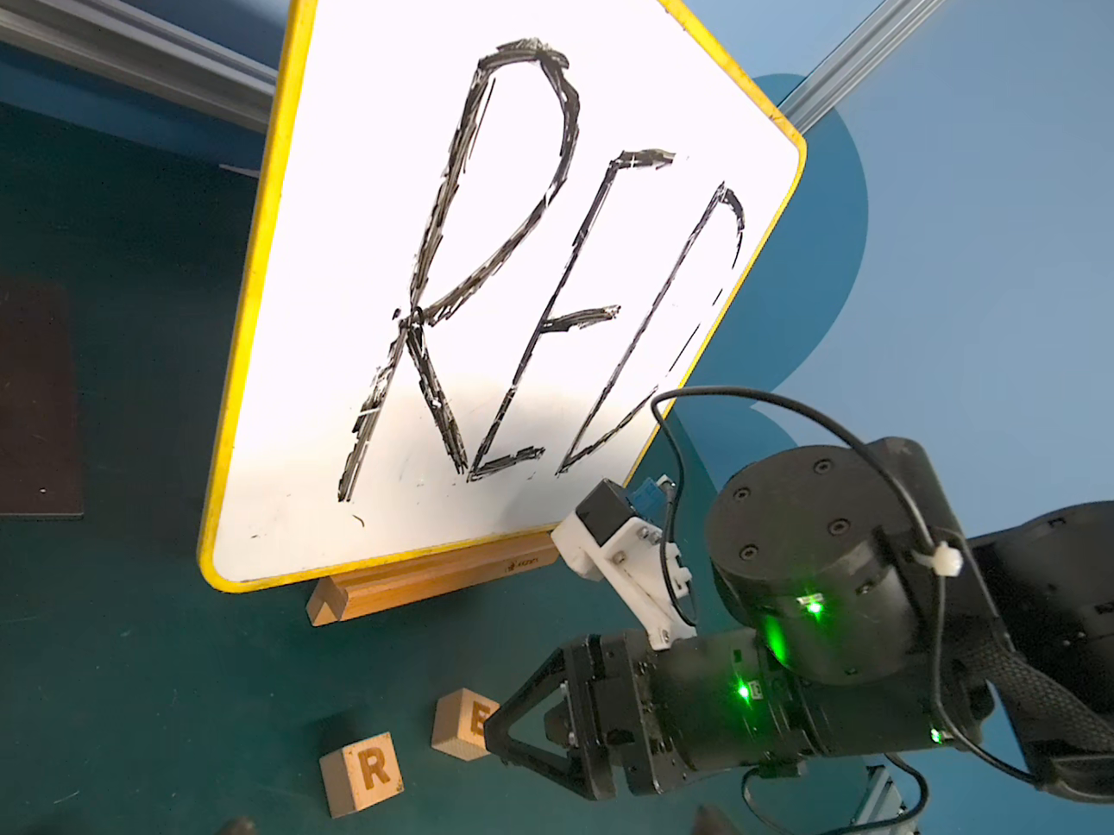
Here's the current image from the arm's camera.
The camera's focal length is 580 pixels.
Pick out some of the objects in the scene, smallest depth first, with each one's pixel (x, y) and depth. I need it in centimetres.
- wooden letter block: [357, 776], 29.3 cm
- wooden whiteboard stand: [355, 593], 30.6 cm
- wooden letter block: [461, 716], 35.2 cm

